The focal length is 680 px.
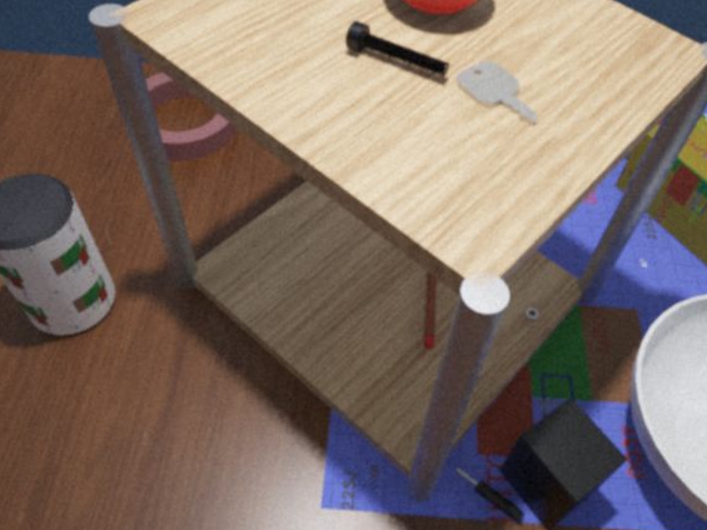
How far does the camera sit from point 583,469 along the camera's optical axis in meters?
0.428

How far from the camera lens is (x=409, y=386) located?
0.519m

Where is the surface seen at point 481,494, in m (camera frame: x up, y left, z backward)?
(-0.161, -0.090, -0.482)

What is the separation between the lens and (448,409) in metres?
0.351

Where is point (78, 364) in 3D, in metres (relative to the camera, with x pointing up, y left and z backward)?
(-0.076, 0.210, -0.540)

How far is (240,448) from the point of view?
0.505 meters

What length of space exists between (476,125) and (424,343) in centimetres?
23.9

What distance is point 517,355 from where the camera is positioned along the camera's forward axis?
536 millimetres

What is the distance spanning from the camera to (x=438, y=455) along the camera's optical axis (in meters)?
0.406

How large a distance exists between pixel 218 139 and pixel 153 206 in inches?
7.31

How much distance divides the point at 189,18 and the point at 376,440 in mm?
307

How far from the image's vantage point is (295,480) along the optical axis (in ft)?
1.615

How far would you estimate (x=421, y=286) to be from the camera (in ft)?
1.871

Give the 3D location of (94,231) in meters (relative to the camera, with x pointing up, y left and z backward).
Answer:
(0.029, 0.226, -0.612)

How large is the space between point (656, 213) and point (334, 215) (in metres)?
0.304

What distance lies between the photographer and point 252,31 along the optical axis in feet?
1.209
